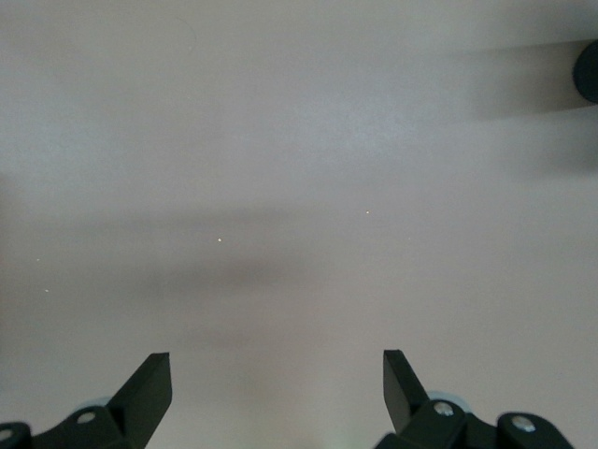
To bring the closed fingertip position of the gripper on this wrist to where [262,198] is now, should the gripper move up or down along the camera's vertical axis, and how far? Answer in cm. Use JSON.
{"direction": "up", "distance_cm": 10.4}

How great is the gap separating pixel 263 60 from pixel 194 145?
0.557 feet

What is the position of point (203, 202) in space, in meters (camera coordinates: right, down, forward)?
(-0.160, -0.038, 0.591)

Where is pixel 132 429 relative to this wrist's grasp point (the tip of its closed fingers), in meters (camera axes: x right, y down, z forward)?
(-0.045, 0.008, -0.045)

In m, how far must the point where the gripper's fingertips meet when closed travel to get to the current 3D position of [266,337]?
0.489

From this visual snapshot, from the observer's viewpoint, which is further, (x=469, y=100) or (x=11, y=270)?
(x=11, y=270)

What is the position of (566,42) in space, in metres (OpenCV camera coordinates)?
(0.397, -0.275, 0.537)

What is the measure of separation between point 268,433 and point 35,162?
61.9 cm

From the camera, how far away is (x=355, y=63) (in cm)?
54.8

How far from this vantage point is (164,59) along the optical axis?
0.552 m

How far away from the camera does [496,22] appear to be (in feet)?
1.752

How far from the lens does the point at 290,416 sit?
0.659 m

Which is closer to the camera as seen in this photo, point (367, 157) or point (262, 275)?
point (367, 157)

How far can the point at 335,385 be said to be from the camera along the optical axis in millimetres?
646

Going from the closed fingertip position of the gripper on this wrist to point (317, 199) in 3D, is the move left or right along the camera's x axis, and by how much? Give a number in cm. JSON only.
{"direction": "right", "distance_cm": 3.6}

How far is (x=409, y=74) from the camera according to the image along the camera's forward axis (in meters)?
0.549

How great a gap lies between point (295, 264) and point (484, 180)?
1.095 feet

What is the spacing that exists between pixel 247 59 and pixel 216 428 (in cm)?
64.6

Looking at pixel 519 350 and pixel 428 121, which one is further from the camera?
pixel 519 350

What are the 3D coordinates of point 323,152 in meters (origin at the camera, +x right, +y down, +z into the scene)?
(0.035, -0.116, 0.573)

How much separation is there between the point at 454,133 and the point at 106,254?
1.986ft

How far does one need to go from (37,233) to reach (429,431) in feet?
2.291

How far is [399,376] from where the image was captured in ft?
0.421

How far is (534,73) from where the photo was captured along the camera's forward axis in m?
0.546

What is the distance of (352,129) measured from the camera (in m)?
0.566
